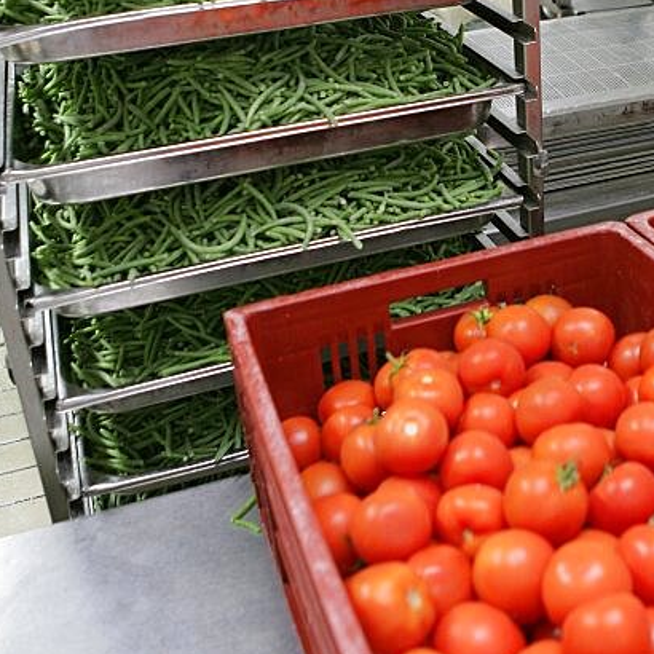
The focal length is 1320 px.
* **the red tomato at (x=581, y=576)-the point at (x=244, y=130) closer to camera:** the red tomato at (x=581, y=576)
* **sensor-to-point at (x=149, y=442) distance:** 1.5 meters
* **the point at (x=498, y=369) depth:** 1.3 meters
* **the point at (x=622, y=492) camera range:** 1.1 meters
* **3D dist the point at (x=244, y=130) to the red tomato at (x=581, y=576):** 0.6 meters
